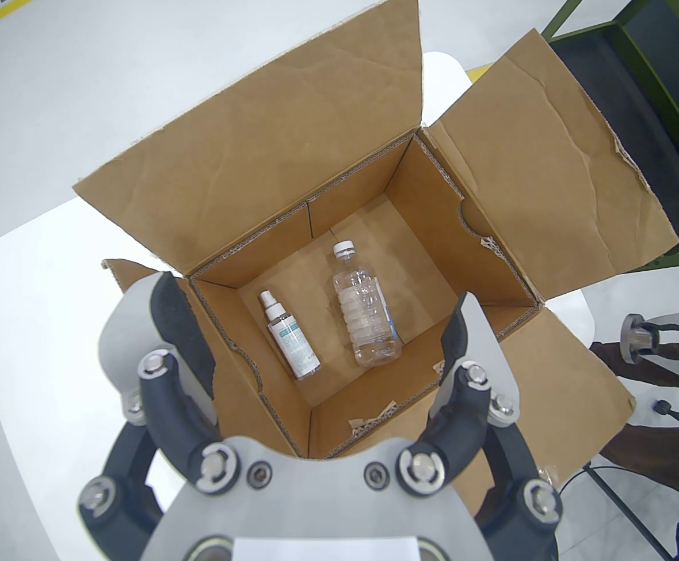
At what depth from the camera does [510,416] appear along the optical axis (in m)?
0.08

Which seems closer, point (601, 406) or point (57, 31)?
point (601, 406)

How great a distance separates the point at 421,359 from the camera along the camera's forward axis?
0.34 metres

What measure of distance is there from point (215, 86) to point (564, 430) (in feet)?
4.84

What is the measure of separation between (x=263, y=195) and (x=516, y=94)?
0.25 meters

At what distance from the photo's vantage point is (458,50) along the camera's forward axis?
121.6 cm

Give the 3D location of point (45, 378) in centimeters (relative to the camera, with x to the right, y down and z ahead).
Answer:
(-47.9, 16.0, 38.4)

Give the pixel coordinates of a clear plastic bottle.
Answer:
(365, 313)

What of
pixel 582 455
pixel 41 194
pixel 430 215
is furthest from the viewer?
pixel 41 194

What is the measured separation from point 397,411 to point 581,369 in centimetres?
18.2

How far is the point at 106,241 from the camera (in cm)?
41.4

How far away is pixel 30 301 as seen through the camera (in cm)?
39.2

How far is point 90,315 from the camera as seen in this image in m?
0.40

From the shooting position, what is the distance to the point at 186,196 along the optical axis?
8.56 inches

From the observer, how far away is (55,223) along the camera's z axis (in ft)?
1.34

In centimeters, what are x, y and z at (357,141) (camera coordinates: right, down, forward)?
(1.8, -13.8, 27.3)

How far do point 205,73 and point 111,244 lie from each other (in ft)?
3.57

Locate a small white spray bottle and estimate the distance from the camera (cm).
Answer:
(289, 334), 38.6 cm

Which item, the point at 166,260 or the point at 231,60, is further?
the point at 231,60
